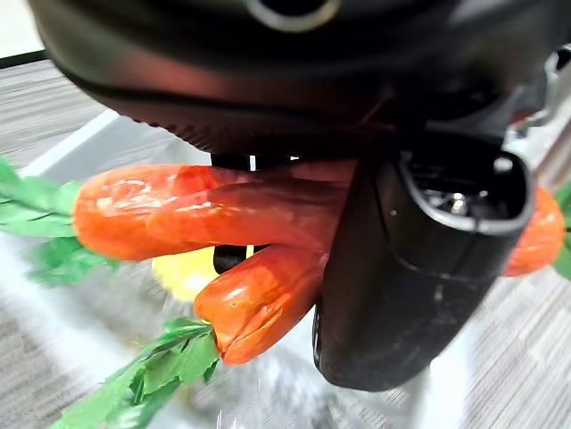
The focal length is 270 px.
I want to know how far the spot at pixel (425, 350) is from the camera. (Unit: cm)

6.9

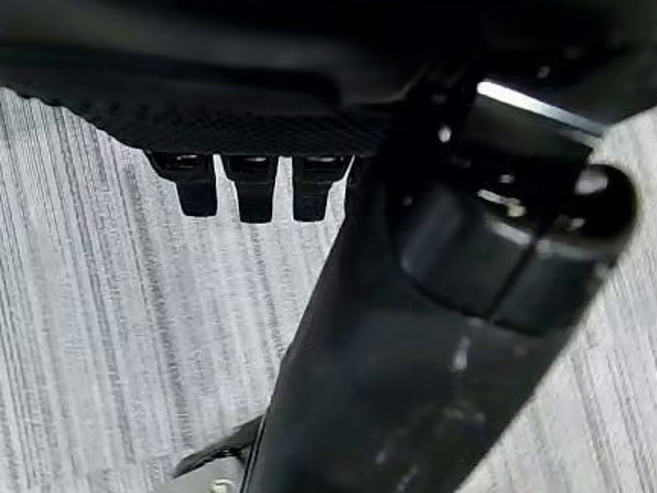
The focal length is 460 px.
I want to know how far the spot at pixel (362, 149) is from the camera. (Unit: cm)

7.4

